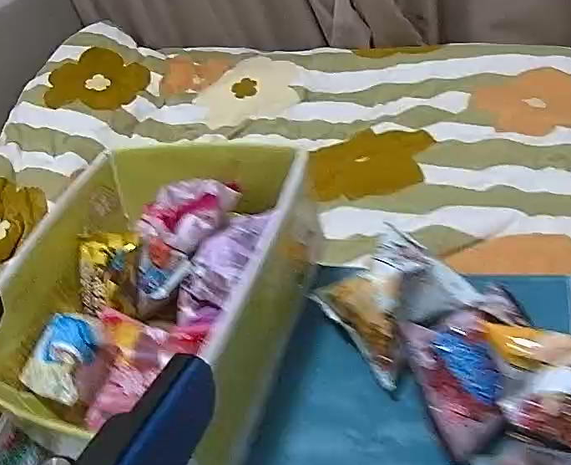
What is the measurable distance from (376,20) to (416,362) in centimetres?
119.2

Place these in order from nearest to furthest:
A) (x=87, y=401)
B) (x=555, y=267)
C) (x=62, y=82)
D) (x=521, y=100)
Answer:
(x=87, y=401)
(x=555, y=267)
(x=521, y=100)
(x=62, y=82)

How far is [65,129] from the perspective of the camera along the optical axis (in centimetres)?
118.9

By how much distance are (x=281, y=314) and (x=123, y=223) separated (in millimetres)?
242

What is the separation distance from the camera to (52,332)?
412 millimetres

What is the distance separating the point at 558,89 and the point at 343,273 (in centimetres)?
78.6

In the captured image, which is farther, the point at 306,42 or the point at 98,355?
the point at 306,42

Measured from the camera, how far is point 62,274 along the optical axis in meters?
0.481

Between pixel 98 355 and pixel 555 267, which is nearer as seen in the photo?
pixel 98 355

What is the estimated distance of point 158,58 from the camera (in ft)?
4.723

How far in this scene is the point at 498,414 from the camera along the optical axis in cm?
30.6

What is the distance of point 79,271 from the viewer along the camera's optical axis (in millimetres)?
498

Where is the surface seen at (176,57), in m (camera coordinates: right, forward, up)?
(-0.348, 1.462, 0.511)

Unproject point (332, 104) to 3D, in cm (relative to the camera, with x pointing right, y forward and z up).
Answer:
(10.0, 112.5, 28.5)

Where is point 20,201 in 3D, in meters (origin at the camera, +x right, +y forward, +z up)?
(-0.613, 1.054, 0.063)

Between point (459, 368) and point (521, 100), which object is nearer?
point (459, 368)

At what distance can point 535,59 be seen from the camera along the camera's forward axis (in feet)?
3.509

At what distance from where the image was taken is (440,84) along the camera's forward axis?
42.39 inches

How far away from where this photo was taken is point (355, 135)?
1.009 meters

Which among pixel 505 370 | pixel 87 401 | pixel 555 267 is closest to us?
pixel 505 370

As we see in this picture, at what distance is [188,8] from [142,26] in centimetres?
19.5

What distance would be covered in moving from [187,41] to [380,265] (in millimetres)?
1473
